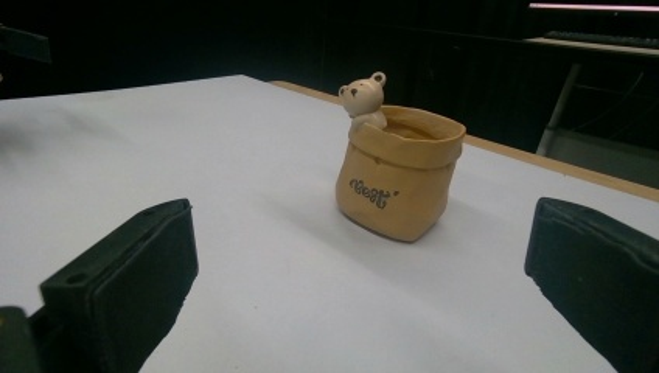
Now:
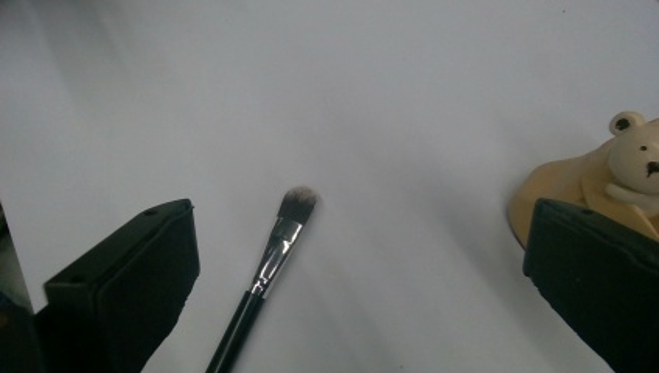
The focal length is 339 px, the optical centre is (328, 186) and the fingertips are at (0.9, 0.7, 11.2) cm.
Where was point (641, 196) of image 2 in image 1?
[363, 116]
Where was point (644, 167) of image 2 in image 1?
[351, 93]
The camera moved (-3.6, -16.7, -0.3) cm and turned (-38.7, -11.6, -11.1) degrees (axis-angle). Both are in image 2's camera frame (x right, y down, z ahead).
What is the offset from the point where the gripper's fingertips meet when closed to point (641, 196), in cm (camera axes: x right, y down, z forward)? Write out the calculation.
In image 1: (363, 116)
Lens distortion: small
With the camera's turn undone = (363, 116) rotated by (38.7, 11.6, 11.1) degrees = (531, -215)
Shift in y = -215 − 196 = -411 px
Pixels from centre = -215 − 186 = -401 px
Depth = (focal length × move down − pixels from centre × move ahead) / shift = (339 × (-16.7) − (-401) × (-0.3)) / (-411) = (-5661.3 − 120.3) / (-411) = -5781.6 / (-411) = 14.1 cm
Right of the camera = (x − centre x) × depth / focal length = (641 − 328) × 14.1 / 339 = 13.0 cm
Down from the camera = (y − centre y) × depth / focal length = (196 − 186) × 14.1 / 339 = 0.4 cm
From the fingertips = (right, down, depth) − fingertips = (13.0, 0.4, 14.1) − (0.9, 0.7, 11.2) = (12.1, -0.3, 2.9) cm
Between the fingers? no
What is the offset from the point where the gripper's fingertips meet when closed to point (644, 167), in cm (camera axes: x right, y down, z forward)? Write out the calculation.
In image 1: (351, 93)
Lens distortion: small
With the camera's turn undone = (351, 93) rotated by (38.7, 11.6, 11.1) degrees = (529, -277)
Shift in y = -277 − 167 = -444 px
Pixels from centre = -277 − 186 = -463 px
Depth = (focal length × move down − pixels from centre × move ahead) / shift = (339 × (-16.7) − (-463) × (-0.3)) / (-444) = (-5661.3 − 138.9) / (-444) = -5800.2 / (-444) = 13.1 cm
Right of the camera = (x − centre x) × depth / focal length = (644 − 328) × 13.1 / 339 = 12.2 cm
Down from the camera = (y − centre y) × depth / focal length = (167 − 186) × 13.1 / 339 = -0.7 cm
From the fingertips = (right, down, depth) − fingertips = (12.2, -0.7, 13.1) − (0.9, 0.7, 11.2) = (11.3, -1.4, 1.9) cm
Between the fingers? no
